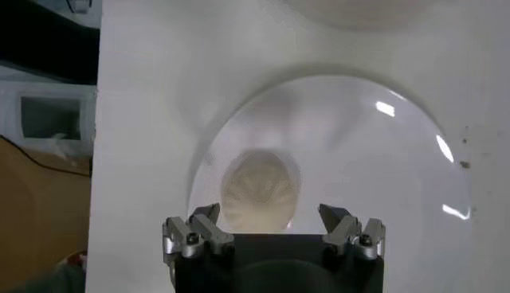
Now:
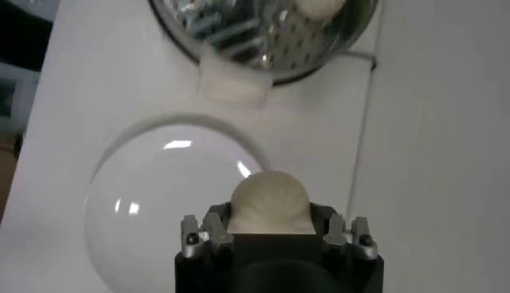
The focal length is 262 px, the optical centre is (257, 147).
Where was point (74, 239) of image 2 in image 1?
hidden
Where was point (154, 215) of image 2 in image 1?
[288, 215]
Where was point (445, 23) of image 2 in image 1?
out of view
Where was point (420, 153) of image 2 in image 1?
out of view
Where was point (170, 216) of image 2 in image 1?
[313, 213]
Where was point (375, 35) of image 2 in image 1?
out of view
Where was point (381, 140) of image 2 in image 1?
out of view
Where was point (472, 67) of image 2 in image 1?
out of view
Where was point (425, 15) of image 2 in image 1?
out of view
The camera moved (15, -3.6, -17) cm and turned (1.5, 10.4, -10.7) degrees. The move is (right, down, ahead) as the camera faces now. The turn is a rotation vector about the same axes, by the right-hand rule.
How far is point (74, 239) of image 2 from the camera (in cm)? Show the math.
Same point in image 1: hidden, so can't triangulate
Estimated depth ≈ 43.0 cm
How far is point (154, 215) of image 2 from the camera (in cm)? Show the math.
Same point in image 1: (288, 215)
Lens distortion: small
With the camera's turn undone = (288, 215) rotated by (-1.5, -10.4, 10.7) degrees = (227, 222)
Shift in x = 227 - 154 = 73 px
Pixels from centre = 227 - 257 = -30 px
Depth = (focal length * move right - pixels from centre * move ahead) / shift = (262 * 15 - (-30) * (-17)) / 73 = (3930 - 510) / 73 = 3420 / 73 = 46.8 cm
